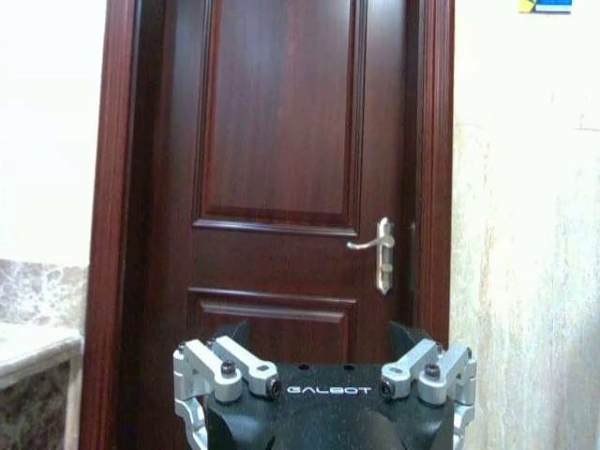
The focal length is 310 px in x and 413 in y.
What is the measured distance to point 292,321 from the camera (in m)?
0.795

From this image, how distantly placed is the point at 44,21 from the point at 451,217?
1.053m

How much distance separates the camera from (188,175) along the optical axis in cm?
82.3

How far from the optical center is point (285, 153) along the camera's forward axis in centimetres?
82.0

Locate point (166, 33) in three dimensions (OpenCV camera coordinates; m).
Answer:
(-0.385, -0.402, 0.843)

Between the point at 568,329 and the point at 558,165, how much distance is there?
27.6cm

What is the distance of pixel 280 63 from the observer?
0.833 meters

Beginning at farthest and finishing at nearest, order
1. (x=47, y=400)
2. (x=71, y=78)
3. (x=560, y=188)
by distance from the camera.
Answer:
(x=71, y=78)
(x=560, y=188)
(x=47, y=400)

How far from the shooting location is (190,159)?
825mm

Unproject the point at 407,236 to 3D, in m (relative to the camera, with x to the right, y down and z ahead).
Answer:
(0.254, 0.019, 0.757)

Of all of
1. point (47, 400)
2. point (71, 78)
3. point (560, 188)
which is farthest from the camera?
point (71, 78)

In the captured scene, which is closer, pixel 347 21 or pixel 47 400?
pixel 47 400

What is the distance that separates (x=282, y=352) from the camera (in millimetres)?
794

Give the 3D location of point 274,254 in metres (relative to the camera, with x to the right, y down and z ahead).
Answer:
(-0.081, 0.055, 0.805)

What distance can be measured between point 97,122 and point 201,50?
0.982 feet

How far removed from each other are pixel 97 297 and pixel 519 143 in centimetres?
101.2

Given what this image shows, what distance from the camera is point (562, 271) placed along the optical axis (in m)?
0.678

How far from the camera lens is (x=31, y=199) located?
2.416 ft

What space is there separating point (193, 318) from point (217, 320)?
0.208 ft

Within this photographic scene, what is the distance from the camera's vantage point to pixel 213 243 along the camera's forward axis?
2.664 ft

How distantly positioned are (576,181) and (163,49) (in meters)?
1.058

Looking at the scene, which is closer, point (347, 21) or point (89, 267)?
point (89, 267)

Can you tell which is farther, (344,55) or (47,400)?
(344,55)
